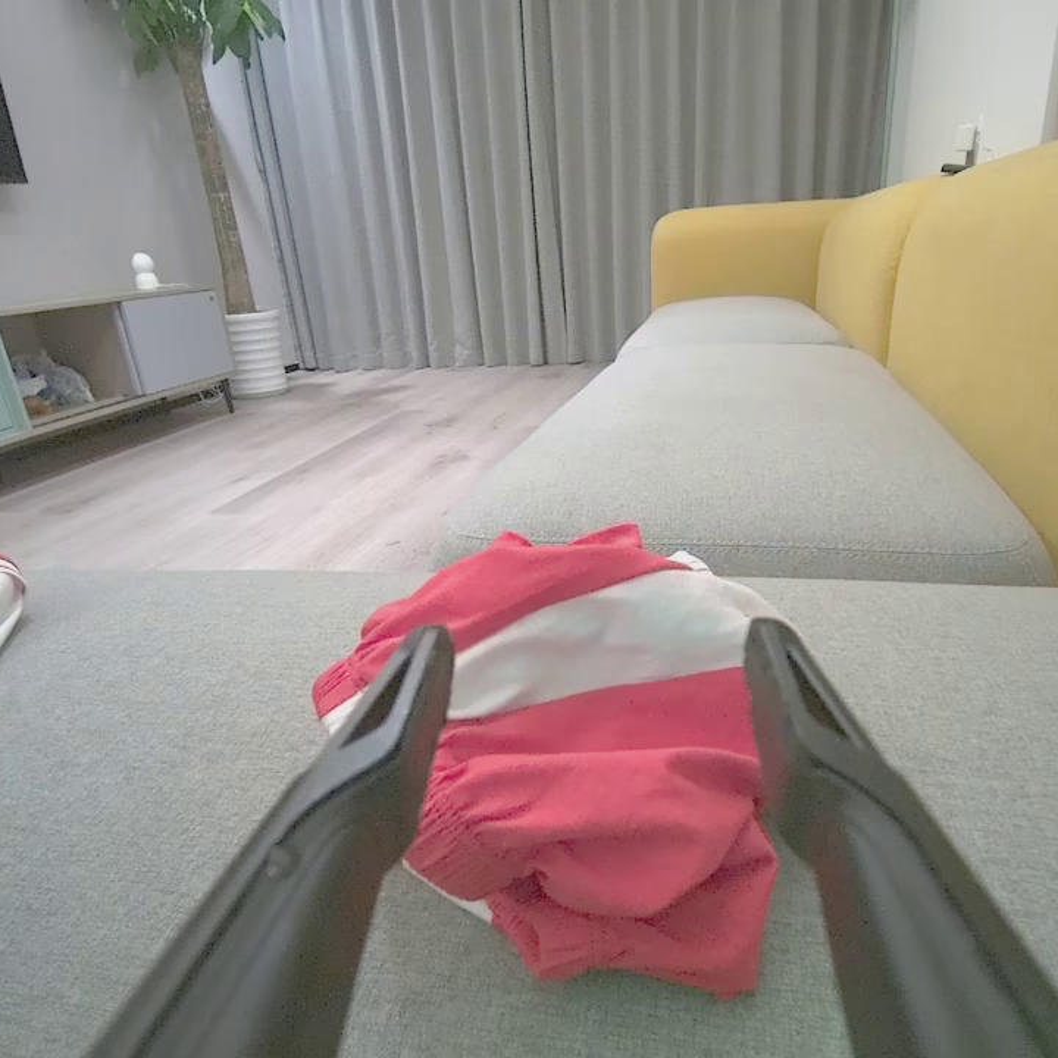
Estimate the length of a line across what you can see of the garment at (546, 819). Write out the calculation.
True size: about 11.3 cm
Opposite edges: (543, 546), (548, 977)
Size in pixels = sqrt((548 - 543)^2 + (977 - 546)^2) = 431 px
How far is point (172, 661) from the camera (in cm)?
37.9
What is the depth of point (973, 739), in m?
0.293
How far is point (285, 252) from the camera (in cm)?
369.7
